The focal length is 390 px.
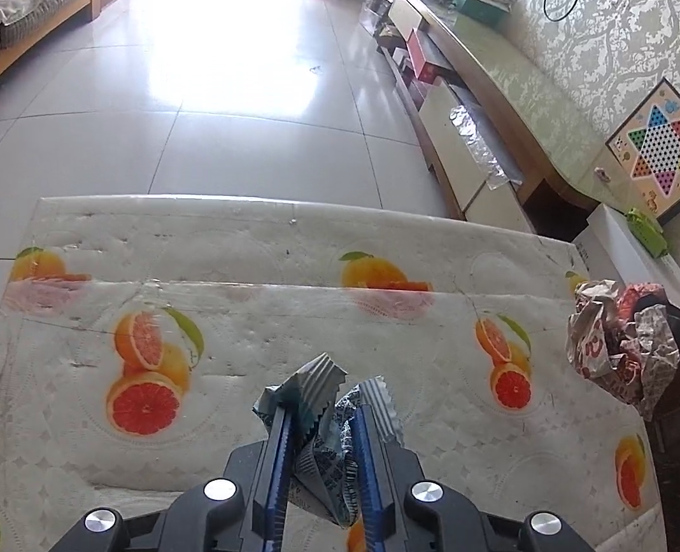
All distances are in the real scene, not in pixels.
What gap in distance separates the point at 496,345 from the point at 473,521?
239mm

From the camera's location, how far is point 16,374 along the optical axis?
16.5cm

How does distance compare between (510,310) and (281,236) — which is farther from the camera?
(510,310)

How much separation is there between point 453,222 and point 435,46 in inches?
46.53

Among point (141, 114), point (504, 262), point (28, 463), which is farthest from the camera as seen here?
point (141, 114)

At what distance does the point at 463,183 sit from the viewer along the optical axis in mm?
967

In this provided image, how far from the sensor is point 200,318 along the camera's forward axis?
22.5cm

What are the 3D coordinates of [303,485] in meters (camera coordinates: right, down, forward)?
(-0.010, 0.058, 0.097)

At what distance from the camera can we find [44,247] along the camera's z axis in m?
0.217

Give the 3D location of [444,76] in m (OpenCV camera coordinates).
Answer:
(0.332, -0.643, 1.106)

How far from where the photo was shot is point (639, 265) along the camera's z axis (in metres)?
0.530

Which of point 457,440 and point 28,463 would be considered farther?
point 457,440

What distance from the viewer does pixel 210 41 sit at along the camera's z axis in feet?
4.730

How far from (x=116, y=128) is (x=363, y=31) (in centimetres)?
163.7

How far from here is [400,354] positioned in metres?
0.250

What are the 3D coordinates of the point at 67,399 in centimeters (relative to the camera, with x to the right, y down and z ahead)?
(-15.1, 6.4, 17.0)

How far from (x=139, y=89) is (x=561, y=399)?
55.04 inches

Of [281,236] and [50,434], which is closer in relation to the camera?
[50,434]

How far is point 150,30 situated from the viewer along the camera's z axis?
1434 millimetres

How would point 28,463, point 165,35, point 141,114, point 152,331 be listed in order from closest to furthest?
point 28,463 < point 152,331 < point 141,114 < point 165,35

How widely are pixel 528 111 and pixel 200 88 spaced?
1.011 meters

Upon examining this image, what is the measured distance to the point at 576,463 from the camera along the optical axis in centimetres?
23.6

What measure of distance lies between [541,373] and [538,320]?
5.2cm
